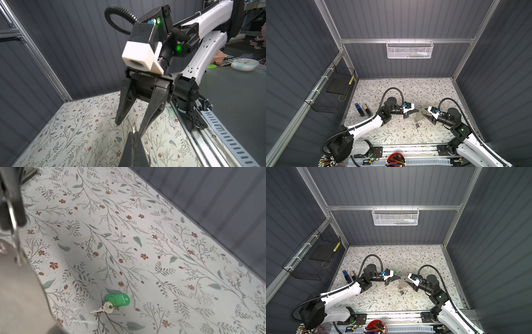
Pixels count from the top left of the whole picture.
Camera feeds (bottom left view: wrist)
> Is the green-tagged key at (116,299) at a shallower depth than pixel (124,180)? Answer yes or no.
yes
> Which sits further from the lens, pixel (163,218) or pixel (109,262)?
pixel (163,218)
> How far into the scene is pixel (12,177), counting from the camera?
roughly 6.7 centimeters
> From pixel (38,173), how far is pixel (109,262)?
roughly 33.7 centimeters
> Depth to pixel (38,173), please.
roughly 56.9 centimeters
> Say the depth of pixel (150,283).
roughly 45.2 centimeters
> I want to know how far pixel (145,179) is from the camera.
roughly 76.8 centimeters
